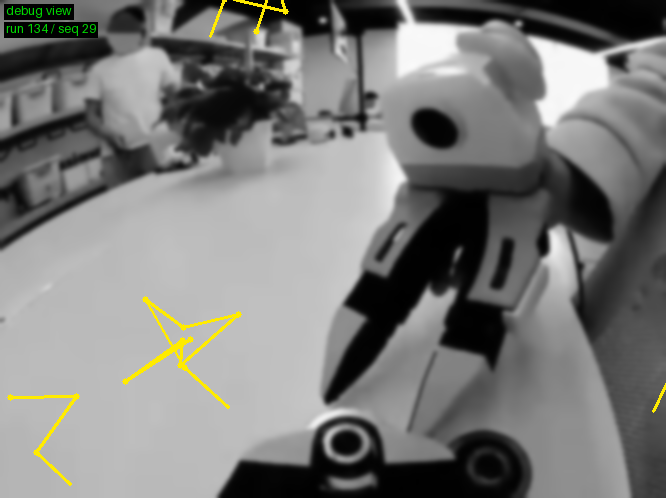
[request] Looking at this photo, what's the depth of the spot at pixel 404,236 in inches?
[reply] 6.7 inches
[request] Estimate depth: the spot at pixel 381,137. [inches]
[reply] 54.7 inches
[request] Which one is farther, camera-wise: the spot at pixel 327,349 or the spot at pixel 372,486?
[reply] the spot at pixel 327,349
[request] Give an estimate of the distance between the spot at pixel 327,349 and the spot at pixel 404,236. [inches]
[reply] 2.8 inches
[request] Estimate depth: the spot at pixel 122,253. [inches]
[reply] 14.4 inches
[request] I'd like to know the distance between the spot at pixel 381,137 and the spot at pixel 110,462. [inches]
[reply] 57.6 inches
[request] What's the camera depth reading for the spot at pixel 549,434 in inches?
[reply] 4.5 inches
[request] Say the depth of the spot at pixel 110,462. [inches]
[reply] 4.3 inches
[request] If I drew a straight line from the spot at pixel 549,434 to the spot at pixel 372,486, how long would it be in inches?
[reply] 3.9 inches
